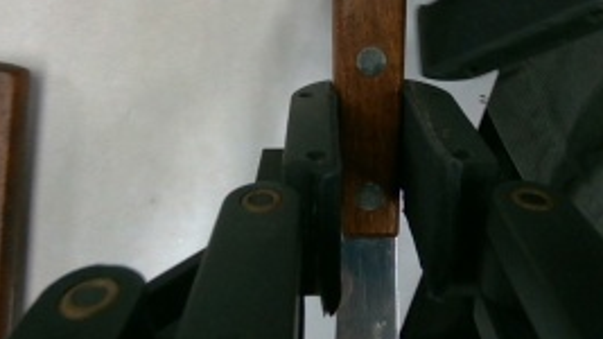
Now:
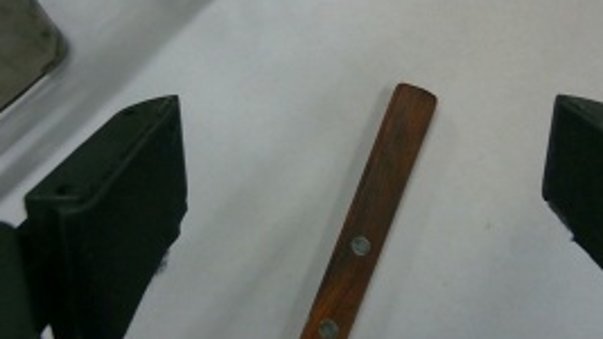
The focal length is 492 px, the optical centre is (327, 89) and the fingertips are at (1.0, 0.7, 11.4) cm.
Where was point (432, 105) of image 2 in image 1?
[21, 79]
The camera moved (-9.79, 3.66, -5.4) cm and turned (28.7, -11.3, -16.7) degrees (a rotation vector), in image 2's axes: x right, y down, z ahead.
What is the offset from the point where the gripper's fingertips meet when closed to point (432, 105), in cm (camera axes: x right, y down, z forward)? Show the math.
Match in image 1: (21, 79)
Lens distortion: small
With the camera's turn undone = (21, 79) rotated by (-28.7, 11.3, 16.7) degrees = (105, 252)
Shift in x = 105 - 432 = -327 px
Pixels from centre = 105 - 327 = -222 px
Depth = (focal length × move right - pixels from centre × move ahead) / shift = (492 × (-9.79) - (-222) × (-5.4)) / (-327) = (-4816.68 - 1198.8) / (-327) = -6015.48 / (-327) = 18.4 cm
Right of the camera = (x - centre x) × depth / focal length = (432 - 327) × 18.4 / 492 = 3.9 cm
Down from the camera = (y - centre y) × depth / focal length = (105 - 89) × 18.4 / 492 = 0.6 cm
From the fingertips = (right, down, depth) - fingertips = (3.9, 0.6, 18.4) - (1.0, 0.7, 11.4) = (2.9, -0.1, 7.0) cm
Would closing now pinch that exact spot? no
